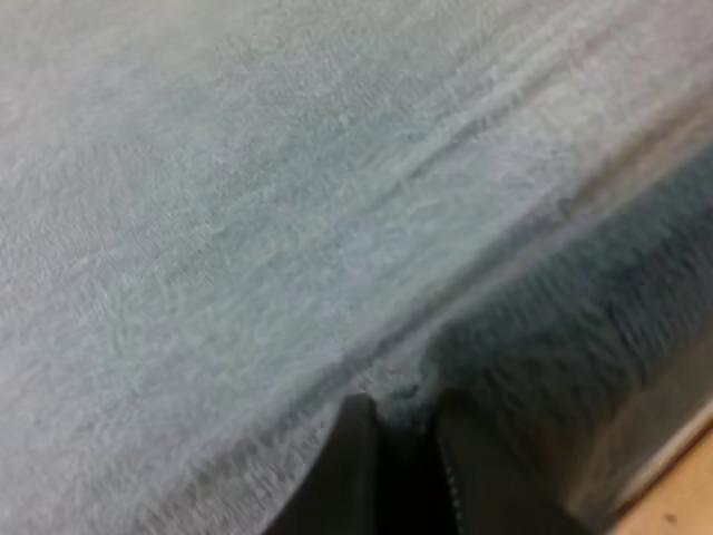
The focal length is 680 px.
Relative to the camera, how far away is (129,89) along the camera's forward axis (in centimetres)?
41.8

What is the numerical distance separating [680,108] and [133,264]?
1.074 feet

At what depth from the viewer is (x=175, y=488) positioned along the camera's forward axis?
1.163 ft

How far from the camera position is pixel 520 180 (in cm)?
38.7

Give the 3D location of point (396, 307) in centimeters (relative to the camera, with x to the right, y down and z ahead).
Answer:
(1.4, 1.5, 37.7)

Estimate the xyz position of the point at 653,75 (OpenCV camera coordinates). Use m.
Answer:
(0.165, -0.119, 0.400)

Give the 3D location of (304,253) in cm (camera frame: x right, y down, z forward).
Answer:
(-3.8, -1.5, 38.6)

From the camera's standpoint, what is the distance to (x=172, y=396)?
36.9 centimetres

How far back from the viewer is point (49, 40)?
0.427 metres

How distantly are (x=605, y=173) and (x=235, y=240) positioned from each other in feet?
0.704

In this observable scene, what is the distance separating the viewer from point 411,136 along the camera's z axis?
15.55 inches

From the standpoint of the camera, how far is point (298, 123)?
0.404 m

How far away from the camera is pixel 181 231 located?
0.395m

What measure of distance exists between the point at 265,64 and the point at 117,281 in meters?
0.156

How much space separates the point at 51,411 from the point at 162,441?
63 millimetres

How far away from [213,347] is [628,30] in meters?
0.305

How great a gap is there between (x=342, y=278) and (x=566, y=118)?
0.520ft

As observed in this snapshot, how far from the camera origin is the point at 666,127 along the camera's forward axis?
394 mm
